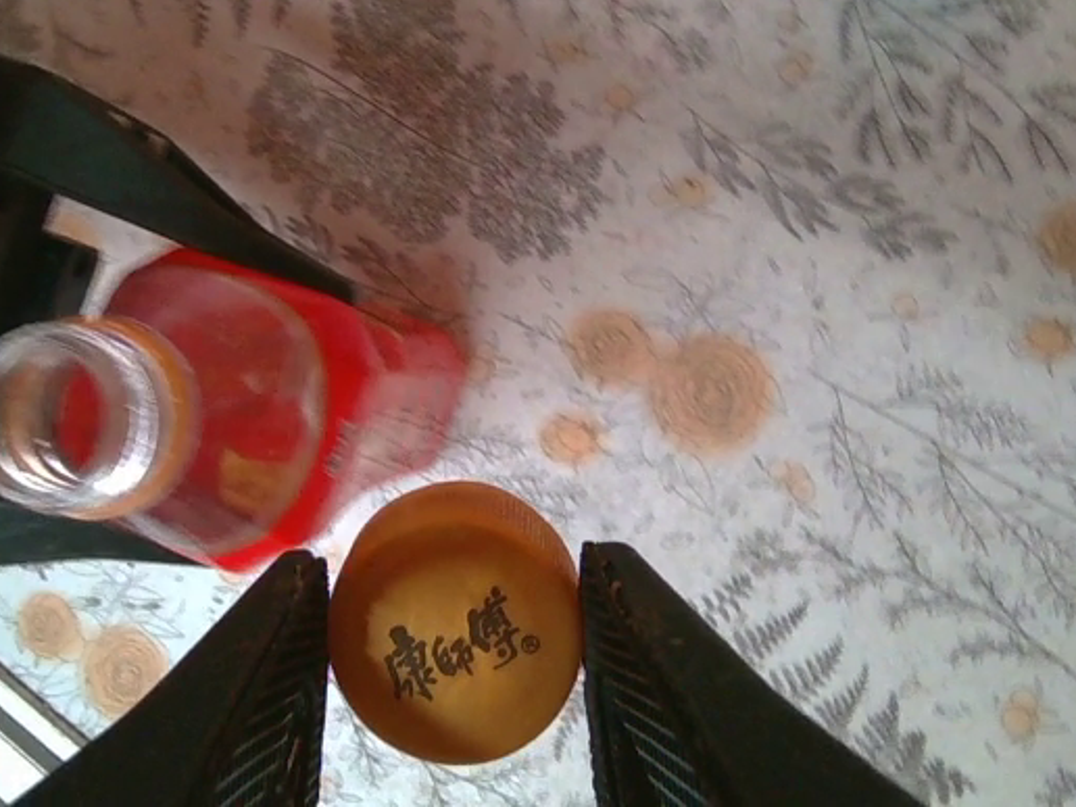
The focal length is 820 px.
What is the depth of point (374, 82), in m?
0.34
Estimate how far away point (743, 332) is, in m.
0.31
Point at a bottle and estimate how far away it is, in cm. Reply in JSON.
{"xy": [211, 416], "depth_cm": 13.8}
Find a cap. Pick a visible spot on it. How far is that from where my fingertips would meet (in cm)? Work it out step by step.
Where the fingertips would meet: at (455, 586), depth ≈ 9.6 cm
Cap: at (457, 634), depth ≈ 9.1 cm
Ahead = object depth − fingertip depth = 9.1 − 9.6 = -0.5 cm
Right of the fingertips ≈ 0.0 cm
Down from the fingertips ≈ 0.4 cm
Total distance = √(ahead² + right² + down²) = √((-0.5)² + 0.0² + 0.4²) = 0.6 cm
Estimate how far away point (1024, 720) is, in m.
0.28
